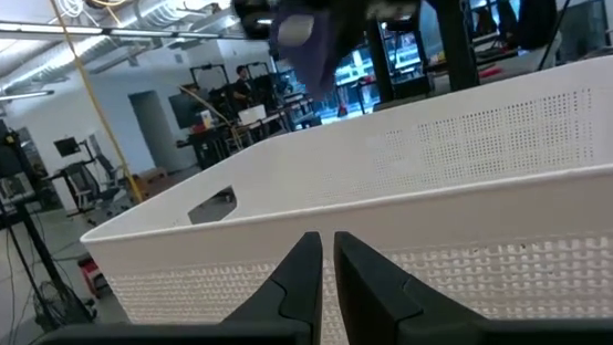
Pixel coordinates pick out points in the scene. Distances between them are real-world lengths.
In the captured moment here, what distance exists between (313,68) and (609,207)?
25.3cm

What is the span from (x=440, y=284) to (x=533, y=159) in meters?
0.29

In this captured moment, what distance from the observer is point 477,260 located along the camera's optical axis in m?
0.14

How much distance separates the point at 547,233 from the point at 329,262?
8.2 cm

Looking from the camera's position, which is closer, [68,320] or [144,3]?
[68,320]

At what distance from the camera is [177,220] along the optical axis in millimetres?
301

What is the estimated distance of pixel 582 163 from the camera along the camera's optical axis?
0.34m

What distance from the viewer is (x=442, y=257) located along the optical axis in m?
0.14

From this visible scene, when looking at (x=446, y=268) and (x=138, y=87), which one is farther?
(x=138, y=87)

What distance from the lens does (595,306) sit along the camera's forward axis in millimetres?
130

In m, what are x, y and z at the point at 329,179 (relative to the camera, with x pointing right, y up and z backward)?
(0.028, -0.009, -0.448)

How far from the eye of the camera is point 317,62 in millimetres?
327

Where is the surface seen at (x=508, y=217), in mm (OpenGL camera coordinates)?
(70, -16, -127)

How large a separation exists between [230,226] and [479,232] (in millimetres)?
105

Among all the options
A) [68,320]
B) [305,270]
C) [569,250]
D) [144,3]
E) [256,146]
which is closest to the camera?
[305,270]

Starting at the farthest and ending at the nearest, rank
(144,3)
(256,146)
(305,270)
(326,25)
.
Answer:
(144,3)
(256,146)
(326,25)
(305,270)

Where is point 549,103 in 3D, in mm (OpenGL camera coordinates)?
(230, 65, -349)

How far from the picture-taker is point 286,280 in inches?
2.86

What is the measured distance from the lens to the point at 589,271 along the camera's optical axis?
0.415ft

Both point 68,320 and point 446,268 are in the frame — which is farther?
point 68,320

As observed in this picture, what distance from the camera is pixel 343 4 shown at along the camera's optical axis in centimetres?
31.8

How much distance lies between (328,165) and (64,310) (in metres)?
1.85
